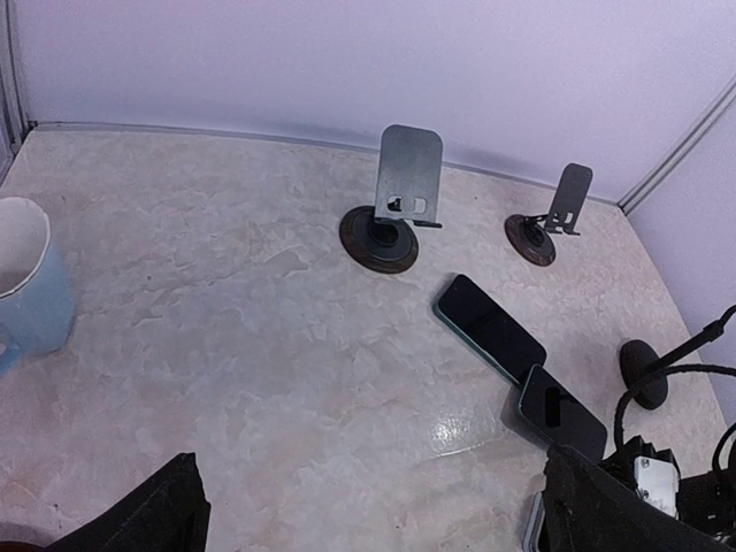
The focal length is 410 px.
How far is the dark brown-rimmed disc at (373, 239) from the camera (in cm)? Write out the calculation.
True size: about 9.3 cm
Edges: (340, 223), (416, 259)
Size in pixels = sqrt((416 - 340)^2 + (259 - 223)^2) = 84 px
Depth = focal length * true size / size in pixels = 410 * 9.3 / 84 = 45.4 cm
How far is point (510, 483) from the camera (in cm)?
34.1
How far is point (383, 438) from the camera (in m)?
0.328
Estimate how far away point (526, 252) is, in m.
0.543
